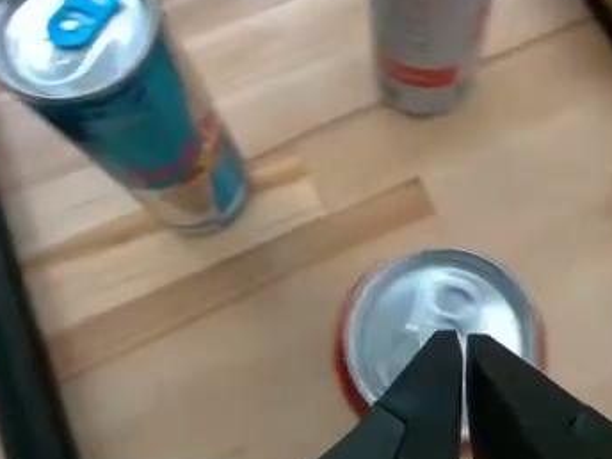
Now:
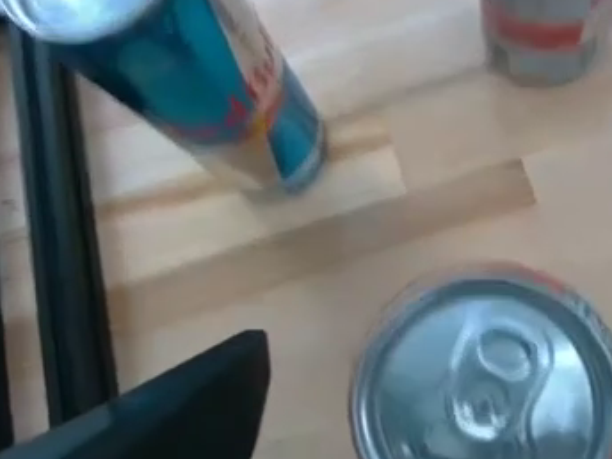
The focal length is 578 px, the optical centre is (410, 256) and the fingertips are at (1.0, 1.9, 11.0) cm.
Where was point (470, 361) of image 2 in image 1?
[428, 309]
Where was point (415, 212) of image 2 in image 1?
[336, 230]
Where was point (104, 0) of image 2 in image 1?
[88, 66]
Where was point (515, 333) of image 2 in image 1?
[457, 287]
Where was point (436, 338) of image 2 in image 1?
[400, 301]
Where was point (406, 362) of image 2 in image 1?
[382, 319]
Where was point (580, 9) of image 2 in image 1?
[455, 54]
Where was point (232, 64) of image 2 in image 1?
[184, 115]
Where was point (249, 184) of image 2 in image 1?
[184, 220]
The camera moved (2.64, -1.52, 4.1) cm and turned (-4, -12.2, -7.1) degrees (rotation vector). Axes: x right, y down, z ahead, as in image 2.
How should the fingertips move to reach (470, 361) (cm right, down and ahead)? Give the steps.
Match in image 1: (428, 309)
Lens distortion: small
Without the rotation = (428, 309) rotated by (4, 12.2, 7.1) degrees = (549, 279)
Disparity in y = 279 - 361 = -82 px
Pixels from centre = 279 - 256 = 23 px
Depth = (focal length * move down - pixels from centre * move ahead) / disparity = (578 * (-1.52) - 23 * 4.1) / (-82) = (-878.56 - 94.3) / (-82) = -972.86 / (-82) = 11.9 cm
Right of the camera = (x - centre x) * depth / focal length = (470 - 410) * 11.9 / 578 = 1.2 cm
Down from the camera = (y - centre y) * depth / focal length = (361 - 256) * 11.9 / 578 = 2.2 cm
From the fingertips = (right, down, depth) - fingertips = (1.2, 2.2, 11.9) - (1.0, 1.9, 11.0) = (0.2, 0.3, 0.9) cm
If I closed now, would that point be between the fingertips? maybe
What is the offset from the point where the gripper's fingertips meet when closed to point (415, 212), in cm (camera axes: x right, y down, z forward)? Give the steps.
Match in image 1: (336, 230)
Lens distortion: small
Without the rotation = (336, 230) rotated by (4, 12.2, 7.1) degrees = (466, 188)
Disparity in x = 466 - 415 = 51 px
Pixels from centre = 466 - 410 = 56 px
Depth = (focal length * move right - pixels from centre * move ahead) / disparity = (578 * 2.64 - 56 * 4.1) / 51 = (1525.92 - 229.6) / 51 = 1296.32 / 51 = 25.4 cm
Right of the camera = (x - centre x) * depth / focal length = (415 - 410) * 25.4 / 578 = 0.2 cm
Down from the camera = (y - centre y) * depth / focal length = (212 - 256) * 25.4 / 578 = -1.9 cm
From the fingertips = (right, down, depth) - fingertips = (0.2, -1.9, 25.4) - (1.0, 1.9, 11.0) = (-0.8, -3.8, 14.4) cm
If I closed now, would that point be between the fingertips? no
